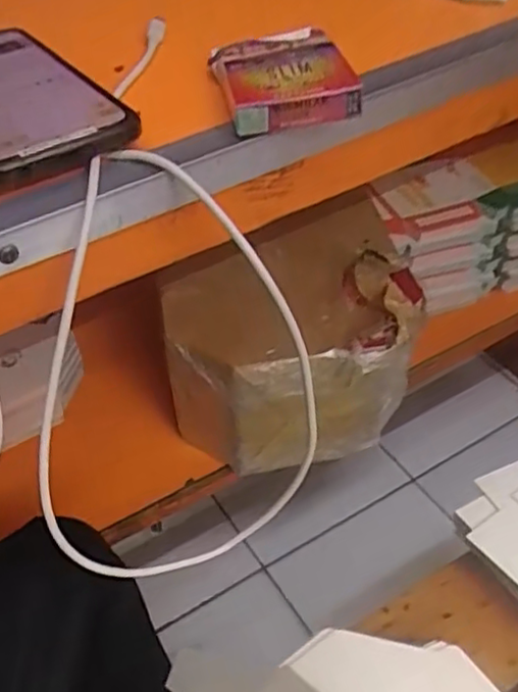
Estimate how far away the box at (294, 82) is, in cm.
34.8
